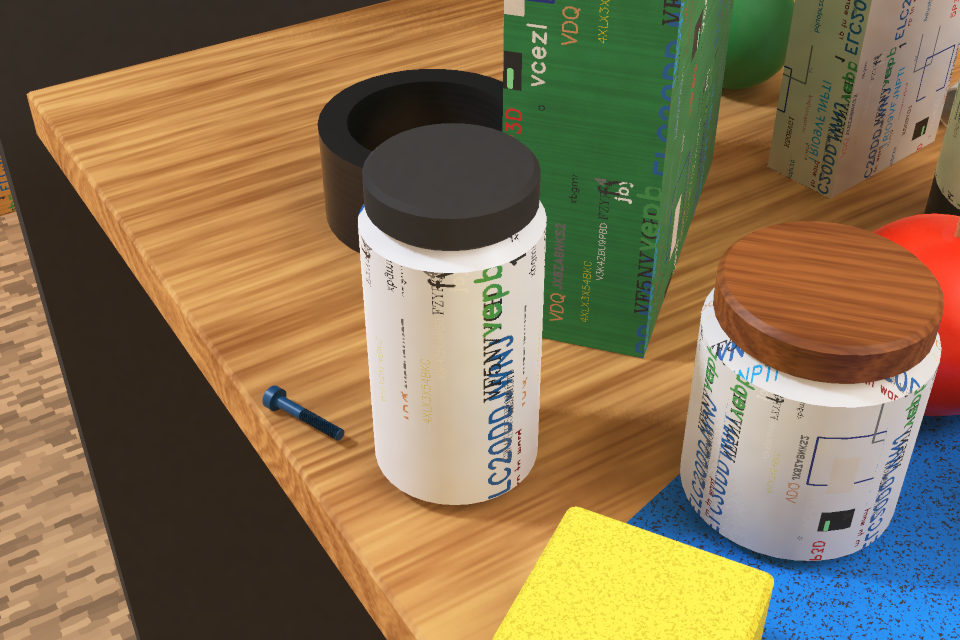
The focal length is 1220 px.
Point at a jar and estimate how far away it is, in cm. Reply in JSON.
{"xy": [809, 388], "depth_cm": 37.2}
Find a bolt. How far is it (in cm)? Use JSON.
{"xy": [280, 401], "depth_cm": 47.7}
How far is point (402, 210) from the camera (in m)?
0.36
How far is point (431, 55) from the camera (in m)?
0.73
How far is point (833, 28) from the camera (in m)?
0.56
